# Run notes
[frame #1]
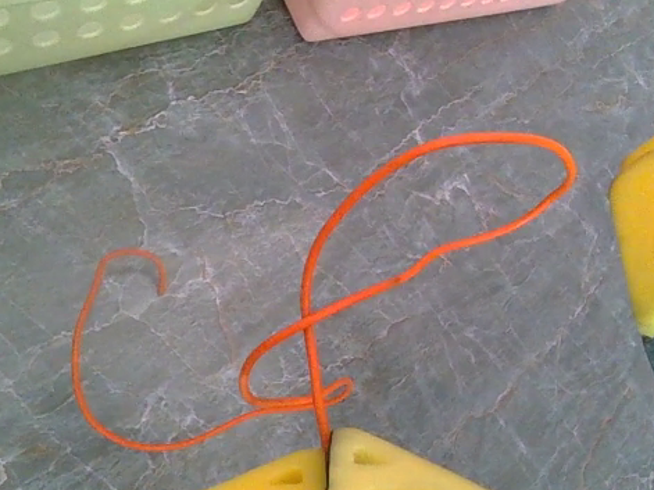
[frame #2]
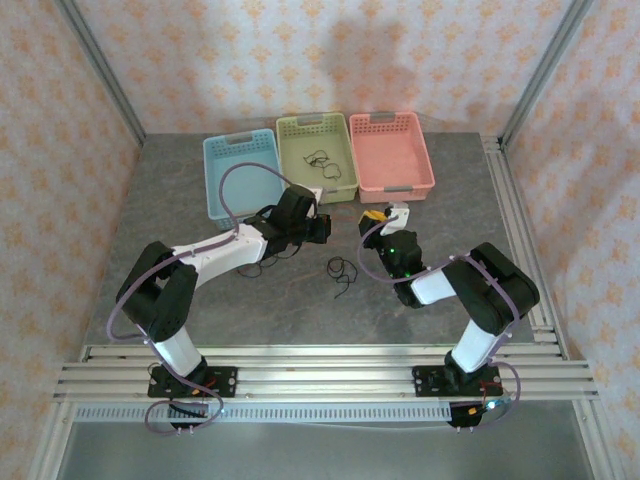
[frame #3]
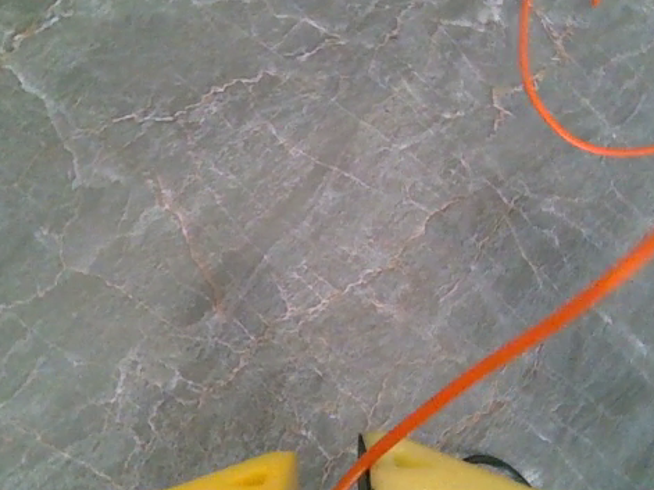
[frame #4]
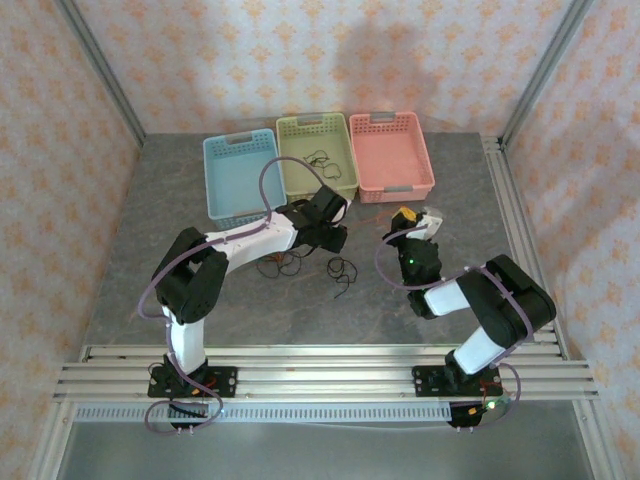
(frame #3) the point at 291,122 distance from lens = 16.5 cm
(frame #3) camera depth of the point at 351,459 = 15.8 cm
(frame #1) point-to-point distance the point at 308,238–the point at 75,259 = 8.8 cm
